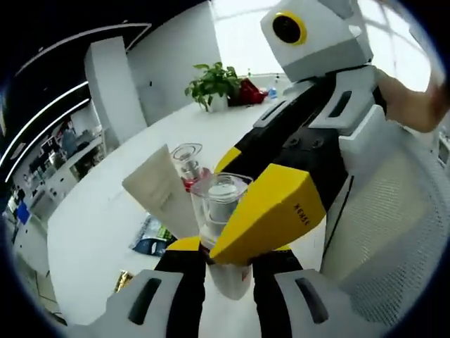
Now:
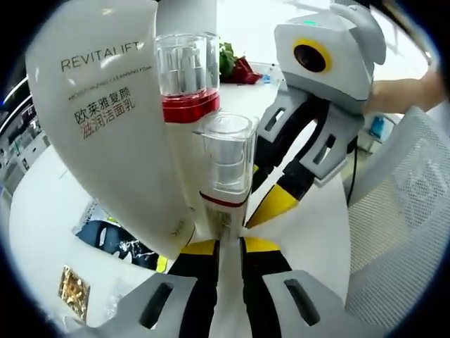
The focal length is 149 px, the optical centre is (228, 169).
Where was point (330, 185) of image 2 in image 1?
hidden
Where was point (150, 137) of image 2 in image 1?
[184, 203]
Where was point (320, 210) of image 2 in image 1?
hidden
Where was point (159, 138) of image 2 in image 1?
[188, 202]
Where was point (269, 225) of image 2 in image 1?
hidden
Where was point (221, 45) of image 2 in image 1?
[223, 71]
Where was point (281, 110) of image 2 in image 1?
moved
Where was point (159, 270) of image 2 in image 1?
hidden
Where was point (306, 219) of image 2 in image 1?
hidden
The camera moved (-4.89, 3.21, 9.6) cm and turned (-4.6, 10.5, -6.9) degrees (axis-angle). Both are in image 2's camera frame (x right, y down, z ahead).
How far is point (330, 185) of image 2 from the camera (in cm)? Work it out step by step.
In image 1: hidden, so can't triangulate
Depth ≈ 19.9 cm
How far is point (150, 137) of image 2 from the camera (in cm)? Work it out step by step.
In image 1: (184, 203)
Lens distortion: too large to triangulate
Depth ≈ 5.6 cm
